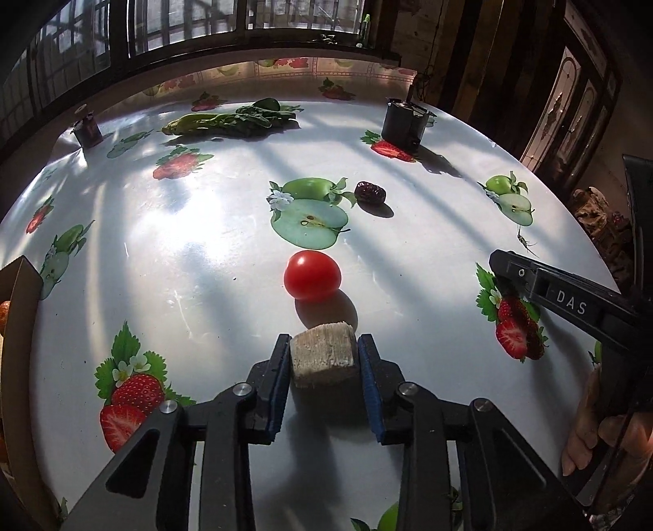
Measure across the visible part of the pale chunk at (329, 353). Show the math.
Physical size ≈ 2.9 cm
Edges: (291, 358), (357, 351)
Size in pixels = √((357 - 291)² + (358 - 351)²) = 66 px
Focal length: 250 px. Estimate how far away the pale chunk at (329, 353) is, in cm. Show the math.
Distance = focal length · physical size / size in pixels = 250 · 2.9 / 66 = 11.0 cm
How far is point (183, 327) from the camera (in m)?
0.13
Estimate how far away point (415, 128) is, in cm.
27.4
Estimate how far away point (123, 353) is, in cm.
11.1
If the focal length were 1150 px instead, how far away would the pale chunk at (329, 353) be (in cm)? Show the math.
Distance = focal length · physical size / size in pixels = 1150 · 2.9 / 66 = 50.5 cm
